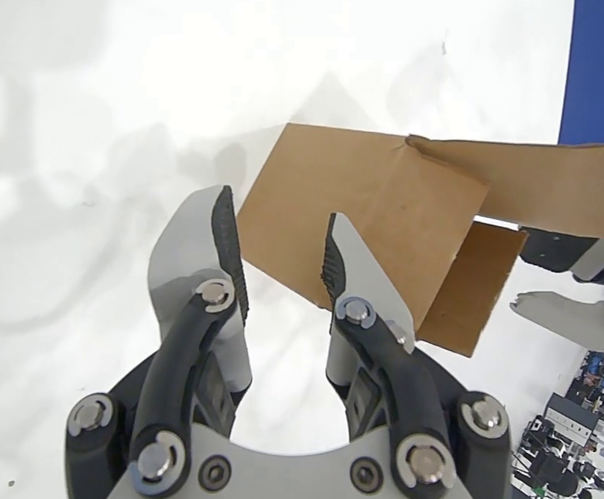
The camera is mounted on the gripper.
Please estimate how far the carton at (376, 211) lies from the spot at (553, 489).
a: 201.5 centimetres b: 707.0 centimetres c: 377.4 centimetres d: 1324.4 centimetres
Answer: b: 707.0 centimetres
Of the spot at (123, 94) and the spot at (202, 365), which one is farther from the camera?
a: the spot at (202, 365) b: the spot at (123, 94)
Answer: b: the spot at (123, 94)
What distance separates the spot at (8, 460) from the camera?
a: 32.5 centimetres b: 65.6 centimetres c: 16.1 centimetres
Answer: c: 16.1 centimetres
